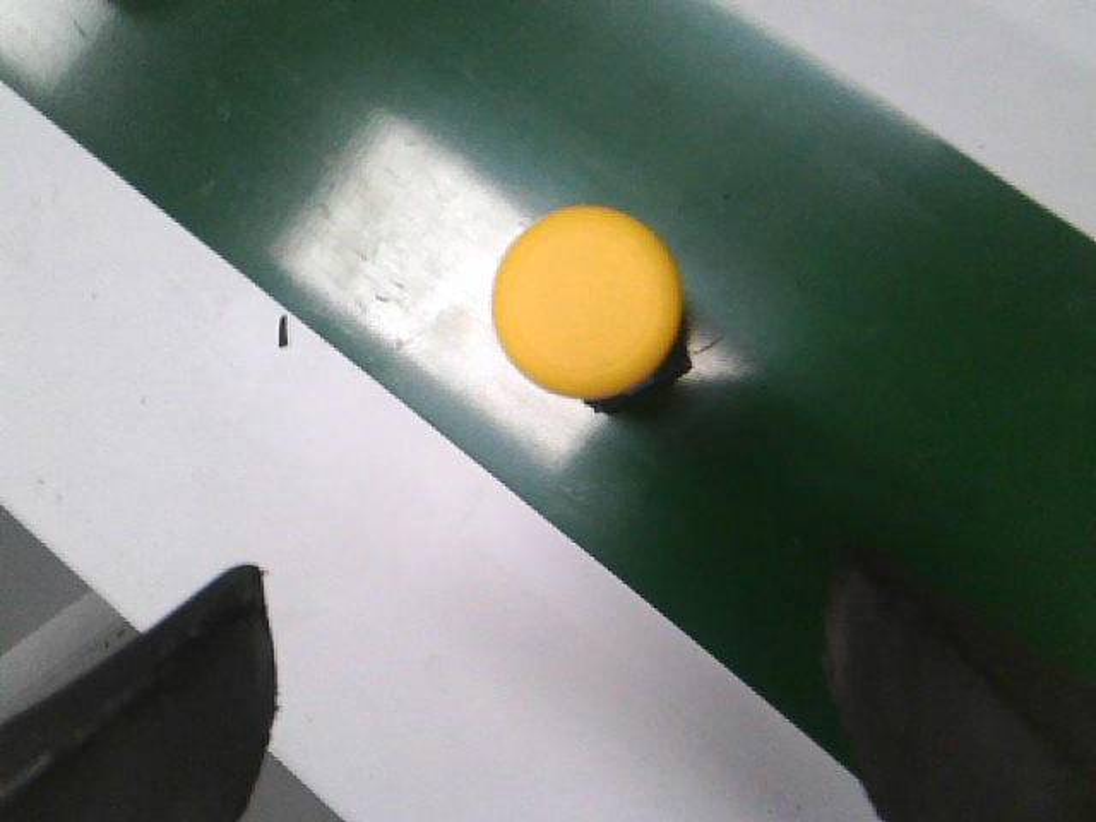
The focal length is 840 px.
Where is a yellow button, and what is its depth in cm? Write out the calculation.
Location: (588, 283)
Edges: (588, 206), (588, 398)
Apparent size = 398 - 206 = 192 px
Physical size ≈ 3.7 cm
Distance = focal length * physical size / apparent size = 840 * 3.7 / 192 = 16.2 cm
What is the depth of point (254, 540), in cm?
30.7
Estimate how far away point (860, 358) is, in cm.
21.9
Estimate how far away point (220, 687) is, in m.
0.097
